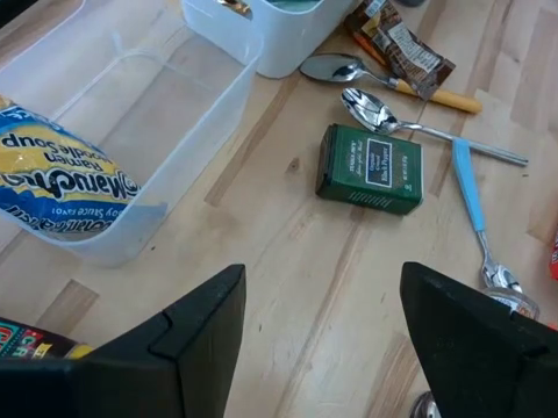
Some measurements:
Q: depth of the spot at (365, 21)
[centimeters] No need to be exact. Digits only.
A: 38
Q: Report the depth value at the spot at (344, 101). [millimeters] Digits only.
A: 337
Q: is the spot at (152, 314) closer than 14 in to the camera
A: Yep
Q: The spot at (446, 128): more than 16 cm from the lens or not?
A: Yep
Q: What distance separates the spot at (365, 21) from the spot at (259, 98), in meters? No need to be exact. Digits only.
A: 0.14
